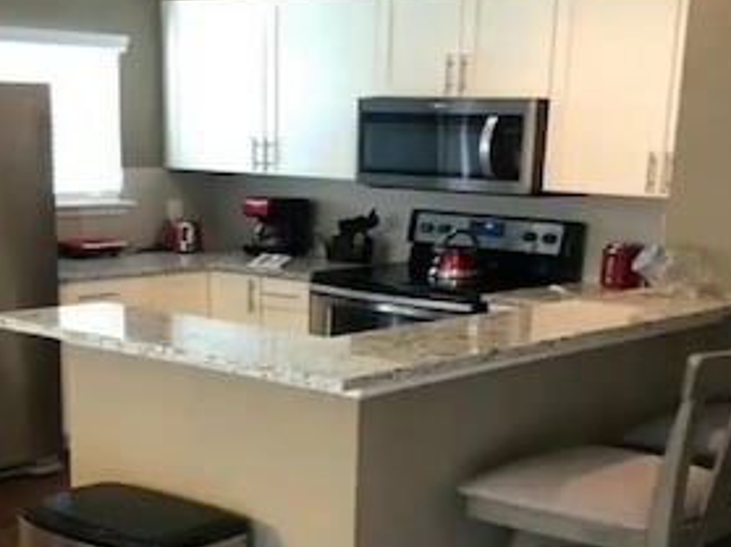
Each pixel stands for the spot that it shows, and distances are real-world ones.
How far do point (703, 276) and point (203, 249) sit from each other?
3.01 meters

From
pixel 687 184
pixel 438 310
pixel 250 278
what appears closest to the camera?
pixel 687 184

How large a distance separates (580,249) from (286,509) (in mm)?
2568

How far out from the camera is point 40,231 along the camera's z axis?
15.4 ft

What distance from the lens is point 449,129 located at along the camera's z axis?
15.3ft

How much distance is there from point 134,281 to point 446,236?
1391 mm

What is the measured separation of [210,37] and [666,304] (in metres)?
3.04

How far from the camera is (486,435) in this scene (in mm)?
2779

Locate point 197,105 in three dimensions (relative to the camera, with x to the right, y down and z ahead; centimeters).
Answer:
(-81, -80, 565)

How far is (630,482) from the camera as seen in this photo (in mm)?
2584

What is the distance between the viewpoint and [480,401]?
2.75 m

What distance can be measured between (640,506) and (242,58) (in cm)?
357

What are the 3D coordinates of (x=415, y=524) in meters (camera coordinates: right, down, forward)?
(0.11, 0.57, 2.61)

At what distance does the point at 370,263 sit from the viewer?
5414 mm

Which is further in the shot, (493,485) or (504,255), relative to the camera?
(504,255)

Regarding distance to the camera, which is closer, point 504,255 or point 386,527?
point 386,527

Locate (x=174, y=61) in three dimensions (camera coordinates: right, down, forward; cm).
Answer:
(-93, -103, 573)

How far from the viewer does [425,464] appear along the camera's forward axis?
8.59 ft

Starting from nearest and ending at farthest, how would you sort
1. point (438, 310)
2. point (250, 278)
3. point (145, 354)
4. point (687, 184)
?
point (145, 354)
point (687, 184)
point (438, 310)
point (250, 278)

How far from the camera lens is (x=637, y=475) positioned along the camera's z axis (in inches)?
104

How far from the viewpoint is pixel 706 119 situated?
3.53 metres

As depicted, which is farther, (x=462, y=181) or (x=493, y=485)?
(x=462, y=181)

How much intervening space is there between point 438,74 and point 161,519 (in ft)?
8.86
